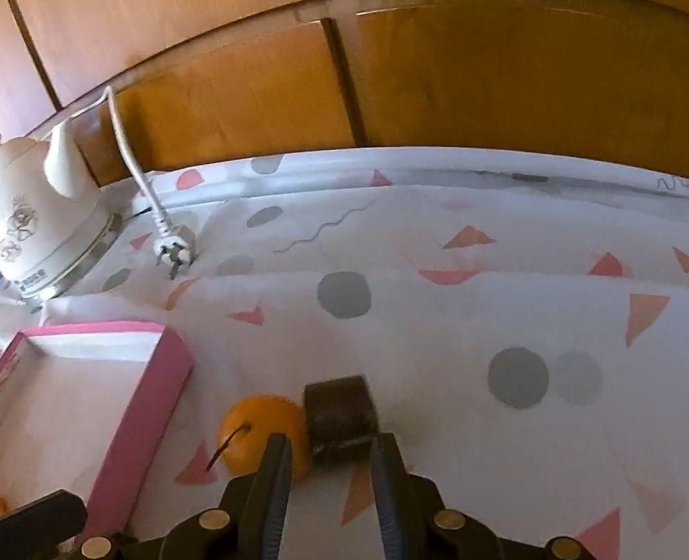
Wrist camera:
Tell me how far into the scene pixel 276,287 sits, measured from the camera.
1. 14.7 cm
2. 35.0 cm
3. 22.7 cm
3. 22.7 cm
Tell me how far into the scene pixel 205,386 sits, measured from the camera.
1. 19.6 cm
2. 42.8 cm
1. 19.6 cm
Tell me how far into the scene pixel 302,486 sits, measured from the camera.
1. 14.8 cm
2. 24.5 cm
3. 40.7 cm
1. 14.8 cm
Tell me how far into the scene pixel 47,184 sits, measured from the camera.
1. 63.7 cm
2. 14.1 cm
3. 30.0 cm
3. 30.0 cm
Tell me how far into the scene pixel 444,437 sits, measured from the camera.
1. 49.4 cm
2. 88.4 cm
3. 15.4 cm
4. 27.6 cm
3. 15.4 cm
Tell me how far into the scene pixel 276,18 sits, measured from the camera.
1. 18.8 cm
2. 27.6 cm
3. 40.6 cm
2. 27.6 cm
